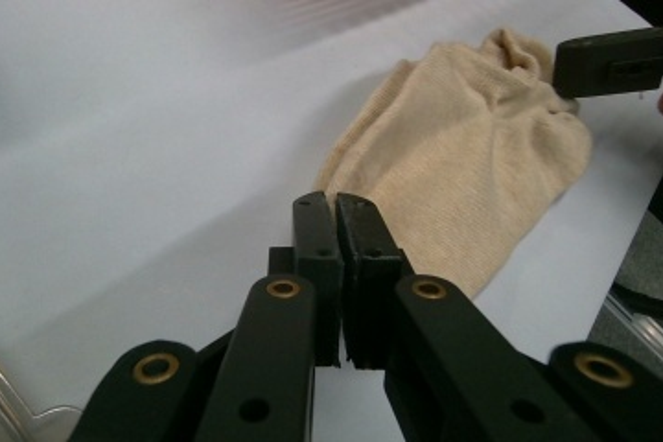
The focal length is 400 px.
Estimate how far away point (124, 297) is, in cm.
10.4
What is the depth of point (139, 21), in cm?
15.3
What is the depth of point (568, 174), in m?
0.182
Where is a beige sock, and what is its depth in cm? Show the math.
Position in the image: (463, 148)
Edge pixels: (387, 80), (542, 213)
Size in pixels = sqrt((542 - 387)**2 + (213 - 80)**2) = 204 px
Actual size ~ 8.6 cm
Depth = focal length * actual size / size in pixels = 400 * 8.6 / 204 = 16.9 cm
